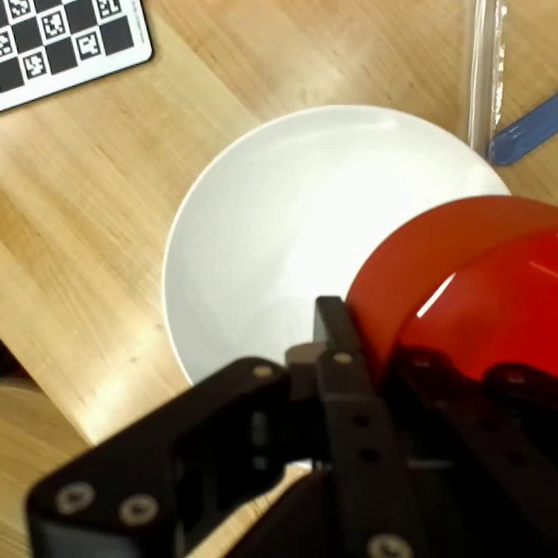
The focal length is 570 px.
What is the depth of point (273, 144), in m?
0.28
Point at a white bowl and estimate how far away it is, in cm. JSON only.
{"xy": [306, 192], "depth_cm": 30.9}
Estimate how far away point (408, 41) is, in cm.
32.0
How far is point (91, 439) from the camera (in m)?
0.40
